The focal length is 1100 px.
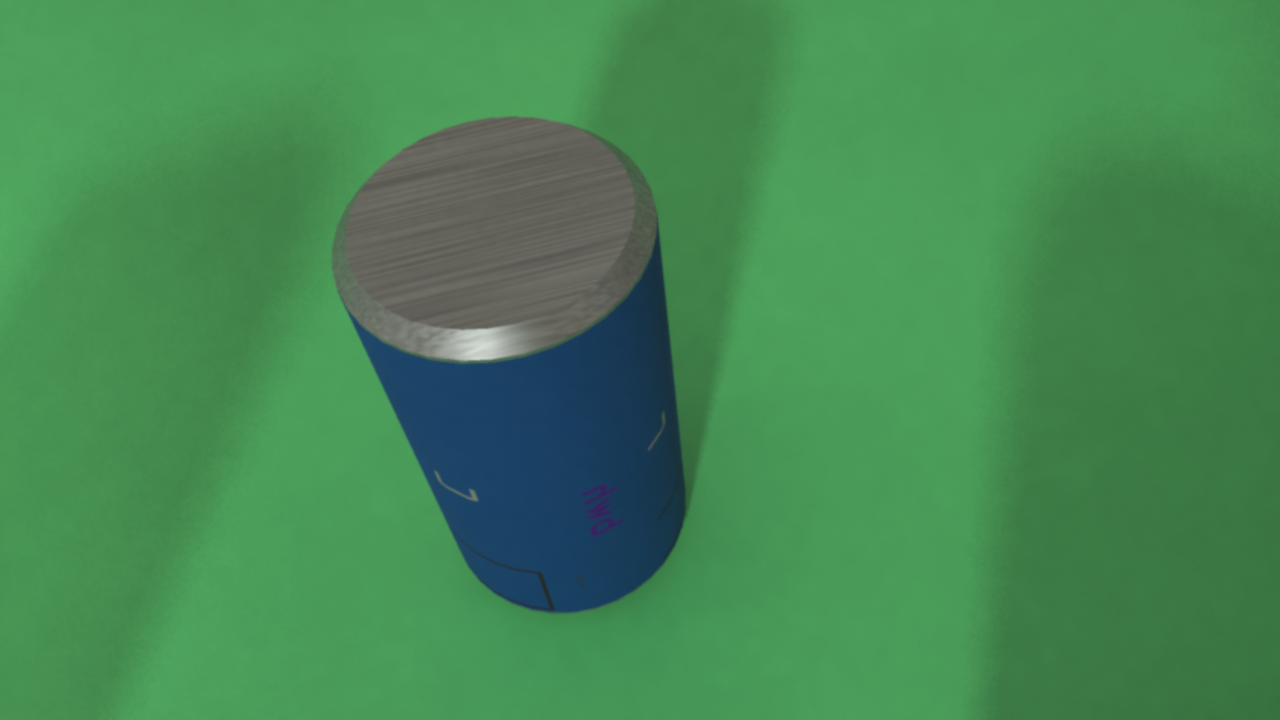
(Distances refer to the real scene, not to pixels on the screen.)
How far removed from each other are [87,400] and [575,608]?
0.182 metres

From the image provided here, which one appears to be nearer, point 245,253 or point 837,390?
point 837,390

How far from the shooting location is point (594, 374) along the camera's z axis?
0.708 ft

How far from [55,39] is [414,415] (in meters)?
0.356

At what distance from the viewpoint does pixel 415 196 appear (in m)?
0.223

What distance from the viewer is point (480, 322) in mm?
202

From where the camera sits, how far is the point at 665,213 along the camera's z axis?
1.257ft

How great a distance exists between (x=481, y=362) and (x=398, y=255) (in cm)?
3.0

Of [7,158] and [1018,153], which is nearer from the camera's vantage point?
[1018,153]

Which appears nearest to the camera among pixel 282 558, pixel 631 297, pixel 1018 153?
pixel 631 297

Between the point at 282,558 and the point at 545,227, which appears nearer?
the point at 545,227

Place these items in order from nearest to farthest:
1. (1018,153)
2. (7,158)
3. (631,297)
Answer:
(631,297) → (1018,153) → (7,158)

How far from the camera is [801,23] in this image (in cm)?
43.9

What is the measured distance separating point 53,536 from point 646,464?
7.51 inches

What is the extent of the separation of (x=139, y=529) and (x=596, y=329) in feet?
0.627

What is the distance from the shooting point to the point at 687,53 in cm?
43.4

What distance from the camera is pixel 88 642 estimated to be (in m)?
0.304

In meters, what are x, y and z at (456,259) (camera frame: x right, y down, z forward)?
(-0.035, -0.019, 0.212)

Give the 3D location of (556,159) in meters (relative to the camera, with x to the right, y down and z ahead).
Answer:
(-0.017, -0.041, 0.226)

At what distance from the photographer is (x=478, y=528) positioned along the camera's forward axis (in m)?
0.262

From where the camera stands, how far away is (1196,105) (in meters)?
0.393

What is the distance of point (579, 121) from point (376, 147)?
78 millimetres

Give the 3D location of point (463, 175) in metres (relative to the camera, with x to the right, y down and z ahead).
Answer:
(-0.036, -0.038, 0.226)
